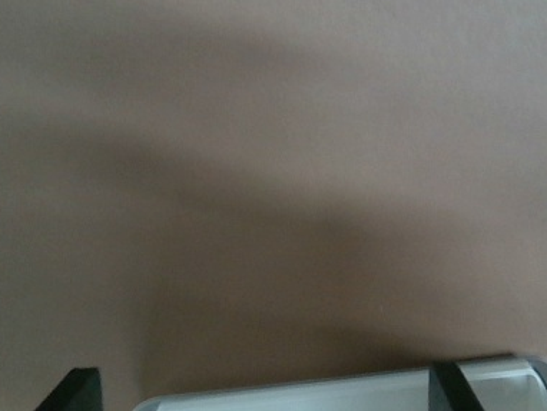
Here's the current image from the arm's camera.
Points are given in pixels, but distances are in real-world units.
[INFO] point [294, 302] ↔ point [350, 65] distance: 15.8 centimeters
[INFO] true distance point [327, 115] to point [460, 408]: 22.7 centimeters
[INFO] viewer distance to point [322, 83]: 32.2 centimeters
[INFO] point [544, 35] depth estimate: 31.0 centimeters
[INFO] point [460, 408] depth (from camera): 12.4 centimeters
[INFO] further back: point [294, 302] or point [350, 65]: point [294, 302]
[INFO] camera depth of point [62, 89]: 32.5 centimeters
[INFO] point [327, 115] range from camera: 32.8 centimeters
